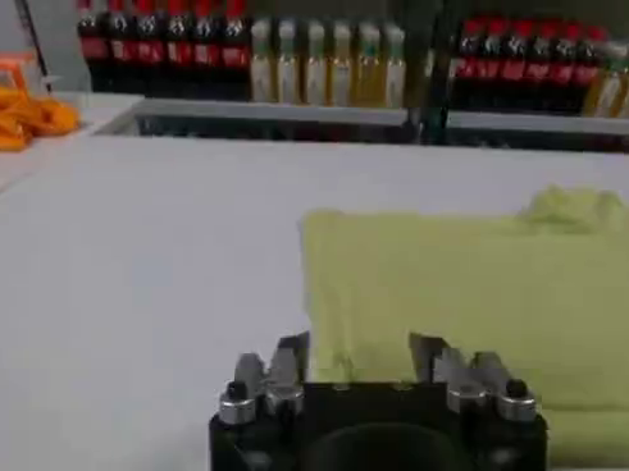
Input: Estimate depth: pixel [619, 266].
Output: About 418 mm.
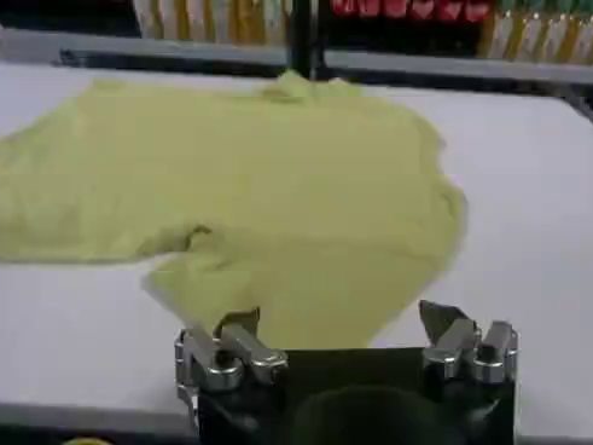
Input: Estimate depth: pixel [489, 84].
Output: About 1275 mm.
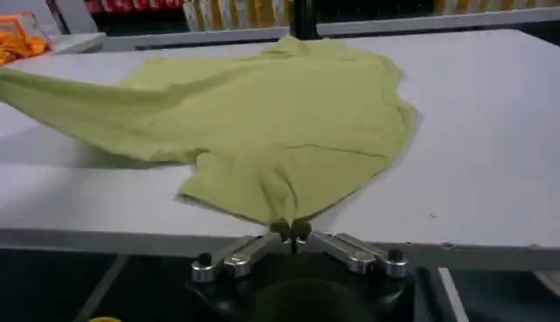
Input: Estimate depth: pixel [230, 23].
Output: About 1166 mm.
